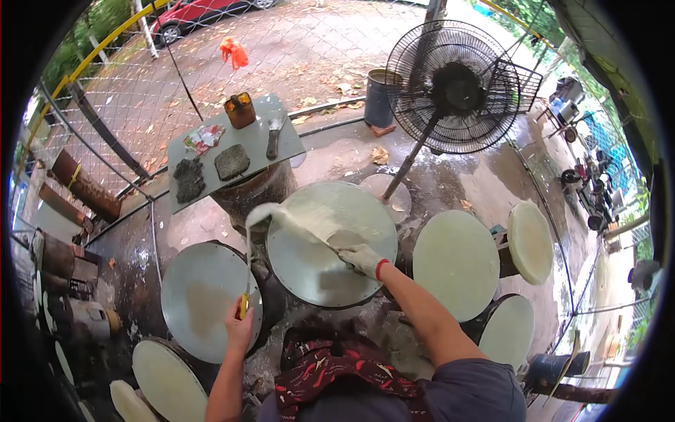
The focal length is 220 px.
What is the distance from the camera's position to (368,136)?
1854mm

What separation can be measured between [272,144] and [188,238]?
4.321 feet

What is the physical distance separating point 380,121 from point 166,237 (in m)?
2.071

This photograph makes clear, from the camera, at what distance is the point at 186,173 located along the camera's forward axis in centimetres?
55.9

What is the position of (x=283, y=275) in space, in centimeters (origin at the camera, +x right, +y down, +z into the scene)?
(-16.0, 17.6, 59.0)

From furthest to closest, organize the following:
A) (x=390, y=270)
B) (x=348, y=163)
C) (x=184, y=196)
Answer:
(x=348, y=163) → (x=184, y=196) → (x=390, y=270)

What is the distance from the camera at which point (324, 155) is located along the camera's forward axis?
171.9 cm

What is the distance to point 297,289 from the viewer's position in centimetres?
58.1

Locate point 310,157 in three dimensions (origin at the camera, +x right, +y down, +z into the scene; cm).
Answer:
(-22.8, -45.2, 168.4)

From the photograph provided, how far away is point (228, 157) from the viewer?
60.0 cm

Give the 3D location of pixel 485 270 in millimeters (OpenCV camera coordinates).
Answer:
(547, 209, 652)

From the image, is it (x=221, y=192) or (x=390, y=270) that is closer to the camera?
(x=390, y=270)

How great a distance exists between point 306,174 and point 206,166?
1065mm

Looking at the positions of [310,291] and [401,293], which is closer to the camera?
[401,293]

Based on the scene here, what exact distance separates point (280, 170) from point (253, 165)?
133 millimetres

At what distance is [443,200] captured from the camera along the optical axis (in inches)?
67.29

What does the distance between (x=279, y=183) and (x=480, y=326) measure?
0.939 metres

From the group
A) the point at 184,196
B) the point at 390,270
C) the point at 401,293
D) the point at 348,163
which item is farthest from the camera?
the point at 348,163

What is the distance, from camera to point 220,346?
47.0 centimetres

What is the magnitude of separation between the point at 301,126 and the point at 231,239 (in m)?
1.131

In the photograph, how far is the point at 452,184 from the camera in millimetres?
1790

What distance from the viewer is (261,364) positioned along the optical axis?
112.3 cm
